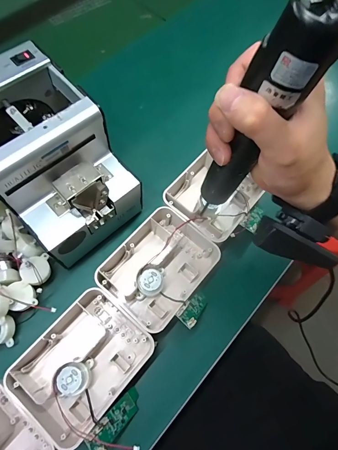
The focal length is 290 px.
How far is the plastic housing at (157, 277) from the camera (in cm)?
35.3
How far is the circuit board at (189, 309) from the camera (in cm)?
33.1
